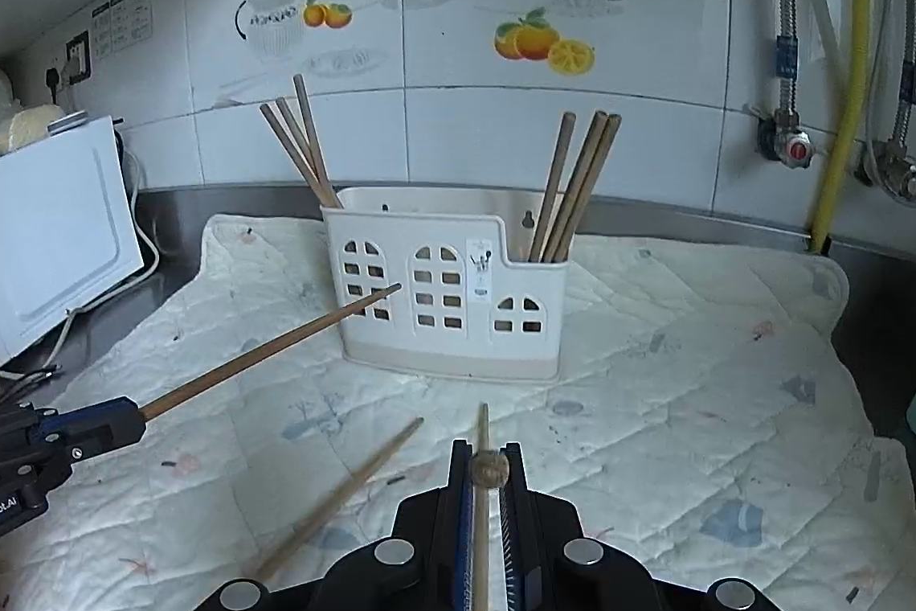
Side to side, the width of the white utensil holder is about 0.19 metres.
The camera is separated from the white utensil holder by 0.38 metres.
Along the camera's viewing axis, the yellow hose is 0.41 metres out.
